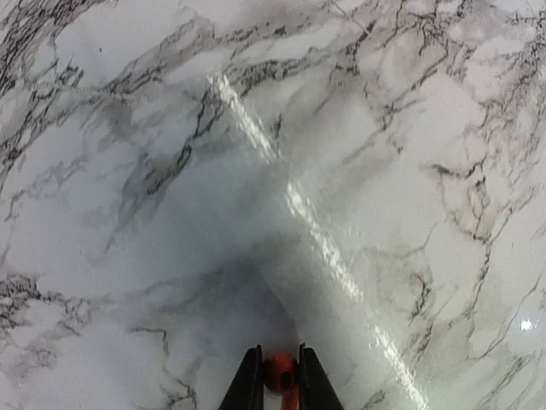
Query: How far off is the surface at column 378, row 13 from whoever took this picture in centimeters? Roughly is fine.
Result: 9 cm
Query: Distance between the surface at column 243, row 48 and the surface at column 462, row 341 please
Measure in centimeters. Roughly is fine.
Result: 15 cm
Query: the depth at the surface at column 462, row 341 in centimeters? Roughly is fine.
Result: 10 cm
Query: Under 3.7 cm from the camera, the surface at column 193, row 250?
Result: no
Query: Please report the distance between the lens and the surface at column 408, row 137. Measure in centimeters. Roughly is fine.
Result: 9 cm
